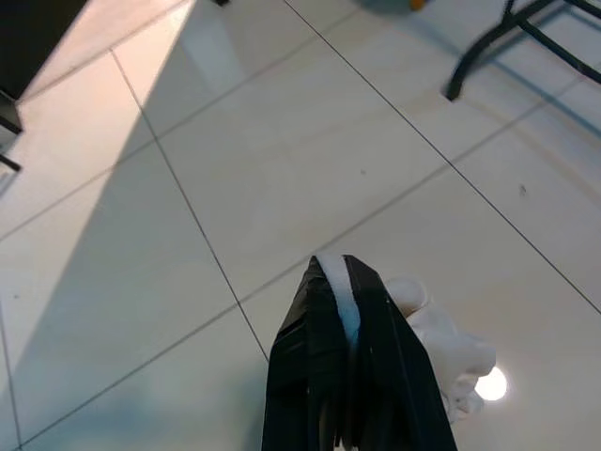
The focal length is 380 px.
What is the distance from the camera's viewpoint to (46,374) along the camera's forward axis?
0.81 m

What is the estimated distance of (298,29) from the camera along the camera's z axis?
100.3 cm

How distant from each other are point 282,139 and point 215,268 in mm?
328

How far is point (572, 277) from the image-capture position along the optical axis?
630mm

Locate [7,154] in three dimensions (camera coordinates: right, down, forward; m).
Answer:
(-0.849, -0.194, 1.094)

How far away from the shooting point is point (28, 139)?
1098 millimetres

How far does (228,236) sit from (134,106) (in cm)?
51.2

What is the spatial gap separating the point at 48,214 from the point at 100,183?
156 millimetres

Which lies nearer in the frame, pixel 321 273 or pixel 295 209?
pixel 321 273

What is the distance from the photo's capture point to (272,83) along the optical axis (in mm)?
948

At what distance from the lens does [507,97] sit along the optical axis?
31.19 inches

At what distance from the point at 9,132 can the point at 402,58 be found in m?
1.11

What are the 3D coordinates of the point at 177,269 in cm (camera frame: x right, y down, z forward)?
(-26.6, 10.3, 82.0)

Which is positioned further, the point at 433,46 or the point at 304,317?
the point at 433,46

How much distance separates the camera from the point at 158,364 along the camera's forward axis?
30.15 inches

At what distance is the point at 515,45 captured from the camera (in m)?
0.83

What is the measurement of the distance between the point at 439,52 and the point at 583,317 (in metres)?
0.62

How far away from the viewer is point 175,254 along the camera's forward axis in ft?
2.74

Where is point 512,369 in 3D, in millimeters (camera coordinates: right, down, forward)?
(336, 234, 595)

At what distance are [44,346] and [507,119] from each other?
1.10 meters
